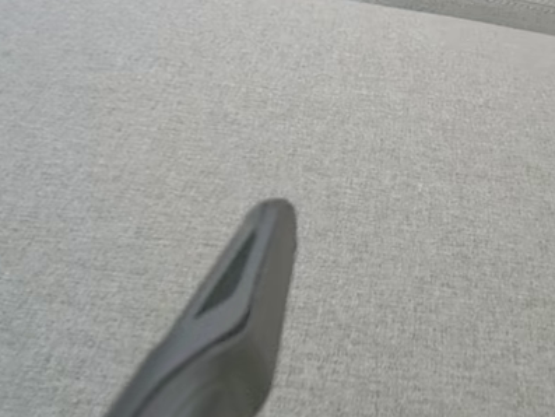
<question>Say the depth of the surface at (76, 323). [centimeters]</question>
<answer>23.3cm</answer>
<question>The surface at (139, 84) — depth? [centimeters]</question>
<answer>33.9cm</answer>
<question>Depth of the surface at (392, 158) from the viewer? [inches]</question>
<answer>11.8in</answer>
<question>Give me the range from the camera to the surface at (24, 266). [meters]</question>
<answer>0.250m</answer>
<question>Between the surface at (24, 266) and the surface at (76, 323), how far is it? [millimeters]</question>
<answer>31mm</answer>
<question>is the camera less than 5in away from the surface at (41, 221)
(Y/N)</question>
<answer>N</answer>
